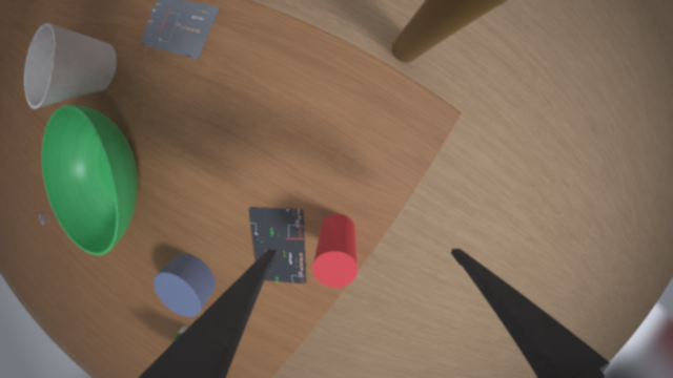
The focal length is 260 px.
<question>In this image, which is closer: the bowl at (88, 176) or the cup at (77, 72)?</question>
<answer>cup</answer>
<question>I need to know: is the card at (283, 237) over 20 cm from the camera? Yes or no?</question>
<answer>yes</answer>
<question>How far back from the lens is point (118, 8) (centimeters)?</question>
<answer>17.7</answer>
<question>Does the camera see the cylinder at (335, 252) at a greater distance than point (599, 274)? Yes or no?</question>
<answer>no</answer>
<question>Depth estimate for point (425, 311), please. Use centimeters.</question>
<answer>106.4</answer>
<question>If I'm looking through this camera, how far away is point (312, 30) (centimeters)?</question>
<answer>19.2</answer>
